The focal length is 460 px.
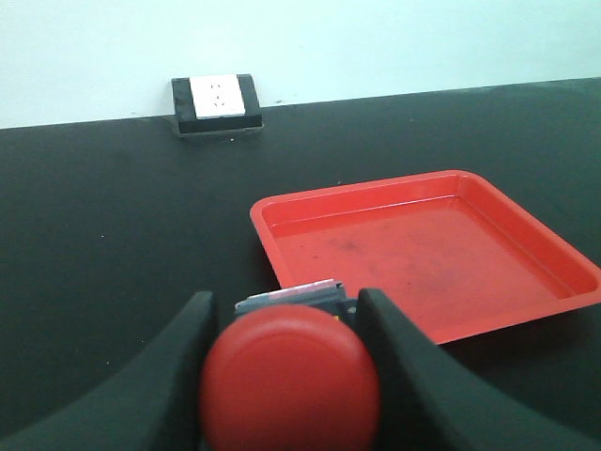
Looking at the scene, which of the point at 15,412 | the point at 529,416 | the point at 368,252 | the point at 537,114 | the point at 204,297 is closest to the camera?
the point at 529,416

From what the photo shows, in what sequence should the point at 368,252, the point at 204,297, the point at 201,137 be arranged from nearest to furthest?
the point at 204,297, the point at 368,252, the point at 201,137

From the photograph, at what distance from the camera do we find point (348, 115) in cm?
89.2

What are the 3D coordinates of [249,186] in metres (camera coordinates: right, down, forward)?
(-0.059, -0.027, 0.665)

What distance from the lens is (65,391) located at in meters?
0.387

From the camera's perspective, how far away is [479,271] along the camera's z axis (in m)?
0.524

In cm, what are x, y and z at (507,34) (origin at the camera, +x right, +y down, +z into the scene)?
(45.9, -36.2, 99.3)

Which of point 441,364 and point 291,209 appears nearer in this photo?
point 441,364

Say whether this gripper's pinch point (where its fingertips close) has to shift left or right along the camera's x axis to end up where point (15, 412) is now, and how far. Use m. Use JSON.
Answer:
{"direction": "left", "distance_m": 0.218}

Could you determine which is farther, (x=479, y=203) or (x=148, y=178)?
(x=148, y=178)

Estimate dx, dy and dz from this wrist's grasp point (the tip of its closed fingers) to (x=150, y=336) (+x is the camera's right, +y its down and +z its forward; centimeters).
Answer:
(-13.1, 9.3, 31.7)

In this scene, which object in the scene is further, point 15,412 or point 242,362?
point 15,412

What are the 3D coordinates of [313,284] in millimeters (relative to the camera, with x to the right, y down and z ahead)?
(10, 36, 213)

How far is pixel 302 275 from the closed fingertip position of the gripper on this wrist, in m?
0.391

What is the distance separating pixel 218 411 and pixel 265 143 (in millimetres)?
708

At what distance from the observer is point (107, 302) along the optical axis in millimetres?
472

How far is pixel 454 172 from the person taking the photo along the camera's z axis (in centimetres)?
65.4

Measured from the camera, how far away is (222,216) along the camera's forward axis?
1.970 ft

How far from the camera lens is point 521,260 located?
54.3 centimetres

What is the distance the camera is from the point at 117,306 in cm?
46.7

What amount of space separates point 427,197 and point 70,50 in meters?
0.608

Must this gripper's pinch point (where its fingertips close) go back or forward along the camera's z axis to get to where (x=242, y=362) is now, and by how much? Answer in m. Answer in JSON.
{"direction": "back", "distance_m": 0.029}

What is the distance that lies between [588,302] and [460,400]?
1.520 feet

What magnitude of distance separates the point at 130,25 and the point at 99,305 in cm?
49.9

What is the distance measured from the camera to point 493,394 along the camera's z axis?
0.074 metres

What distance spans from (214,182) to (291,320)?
59.0 centimetres

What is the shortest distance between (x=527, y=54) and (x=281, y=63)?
56.7cm
